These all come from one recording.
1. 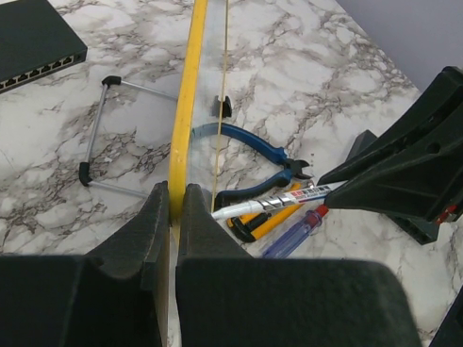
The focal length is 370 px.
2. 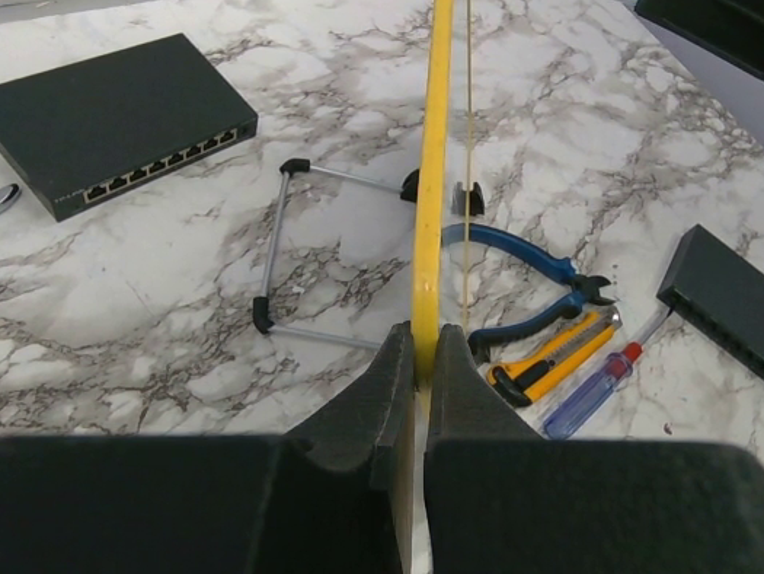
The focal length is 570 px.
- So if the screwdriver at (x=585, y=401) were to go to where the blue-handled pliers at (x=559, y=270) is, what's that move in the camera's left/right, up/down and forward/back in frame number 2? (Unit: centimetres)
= left by 1.1, up by 10.1, forward by 5.3
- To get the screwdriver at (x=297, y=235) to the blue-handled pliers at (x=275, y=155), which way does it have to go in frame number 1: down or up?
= up
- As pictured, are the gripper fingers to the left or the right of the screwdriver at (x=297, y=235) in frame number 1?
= left
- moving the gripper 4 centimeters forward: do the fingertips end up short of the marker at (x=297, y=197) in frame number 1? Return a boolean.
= True
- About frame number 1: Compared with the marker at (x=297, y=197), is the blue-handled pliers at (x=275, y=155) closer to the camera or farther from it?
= farther
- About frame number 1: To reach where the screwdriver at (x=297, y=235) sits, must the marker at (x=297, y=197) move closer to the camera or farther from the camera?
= farther
